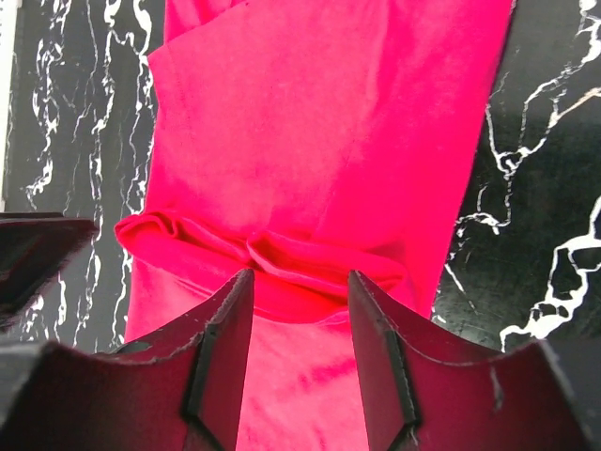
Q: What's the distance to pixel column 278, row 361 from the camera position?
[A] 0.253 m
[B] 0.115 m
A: A
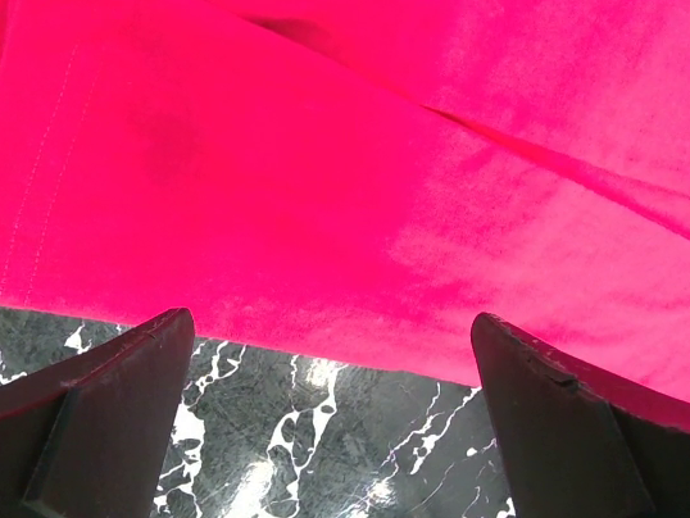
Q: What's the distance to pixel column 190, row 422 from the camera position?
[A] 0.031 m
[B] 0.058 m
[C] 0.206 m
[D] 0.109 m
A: C
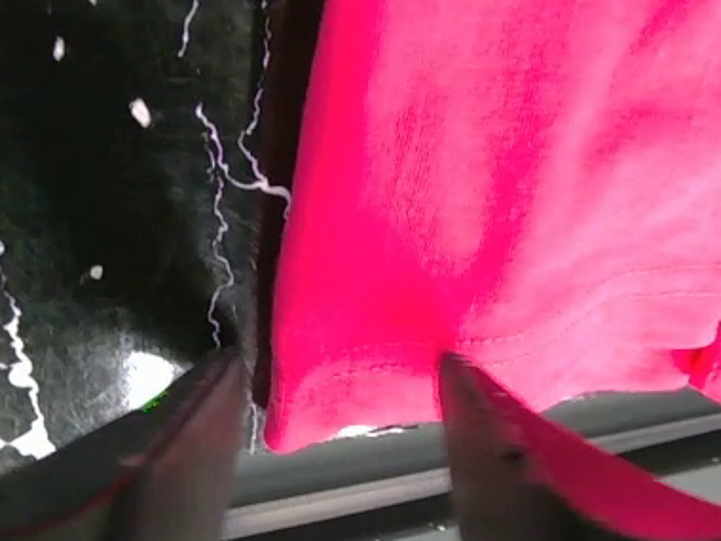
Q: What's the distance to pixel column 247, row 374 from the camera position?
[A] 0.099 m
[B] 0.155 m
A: B
